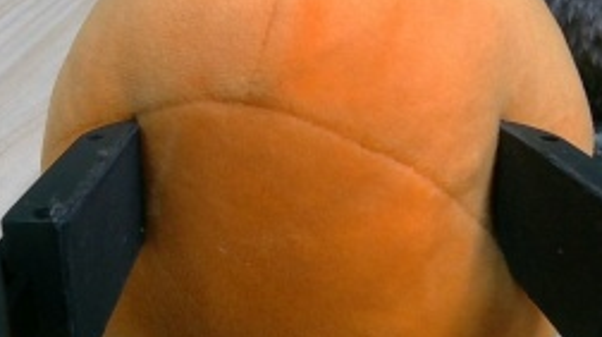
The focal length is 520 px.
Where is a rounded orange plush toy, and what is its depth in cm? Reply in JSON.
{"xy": [318, 39], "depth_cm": 7.7}
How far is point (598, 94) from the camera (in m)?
0.165
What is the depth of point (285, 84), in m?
0.077
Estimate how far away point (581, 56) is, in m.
0.163
